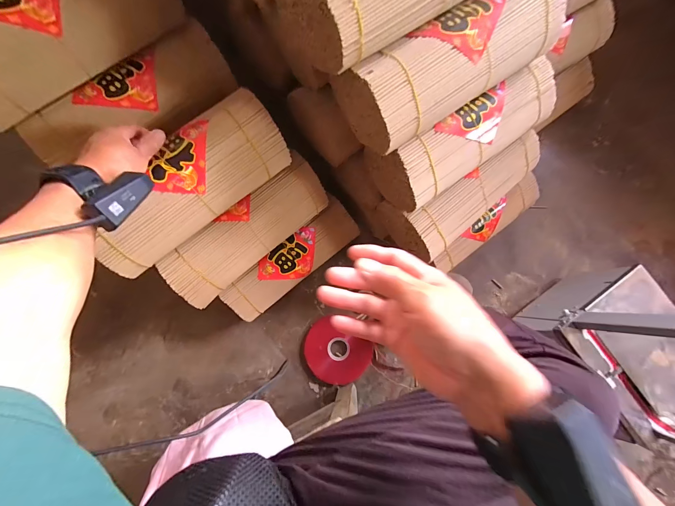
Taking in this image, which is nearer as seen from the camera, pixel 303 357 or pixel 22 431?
pixel 22 431

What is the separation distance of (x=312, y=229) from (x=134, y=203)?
0.353 meters

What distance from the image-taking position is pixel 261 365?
2.218ft

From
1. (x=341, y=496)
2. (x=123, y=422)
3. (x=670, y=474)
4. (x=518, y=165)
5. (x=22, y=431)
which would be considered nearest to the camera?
(x=22, y=431)

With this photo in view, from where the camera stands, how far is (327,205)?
1.940 feet

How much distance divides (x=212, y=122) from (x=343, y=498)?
482 millimetres

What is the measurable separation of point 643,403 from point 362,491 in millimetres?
631

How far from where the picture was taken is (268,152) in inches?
18.01

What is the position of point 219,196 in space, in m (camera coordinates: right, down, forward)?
(-0.181, -0.088, 0.452)

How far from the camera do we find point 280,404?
670mm

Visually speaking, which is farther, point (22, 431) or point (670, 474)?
point (670, 474)

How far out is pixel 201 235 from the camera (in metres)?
0.499

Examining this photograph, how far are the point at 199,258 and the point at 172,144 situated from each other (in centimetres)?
18.6

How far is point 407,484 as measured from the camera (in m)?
0.256

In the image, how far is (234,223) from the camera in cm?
51.0

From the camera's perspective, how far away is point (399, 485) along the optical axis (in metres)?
0.257

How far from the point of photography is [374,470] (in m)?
0.268

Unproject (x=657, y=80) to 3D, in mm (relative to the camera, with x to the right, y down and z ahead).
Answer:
(1241, -669, 1136)

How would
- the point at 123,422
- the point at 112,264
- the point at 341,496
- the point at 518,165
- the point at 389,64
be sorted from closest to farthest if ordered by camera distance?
the point at 341,496 < the point at 389,64 < the point at 112,264 < the point at 518,165 < the point at 123,422

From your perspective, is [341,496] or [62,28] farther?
[62,28]

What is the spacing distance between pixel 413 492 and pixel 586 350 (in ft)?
1.657

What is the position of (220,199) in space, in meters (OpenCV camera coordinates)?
(-0.183, -0.084, 0.458)

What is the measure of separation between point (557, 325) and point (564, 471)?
0.552 meters
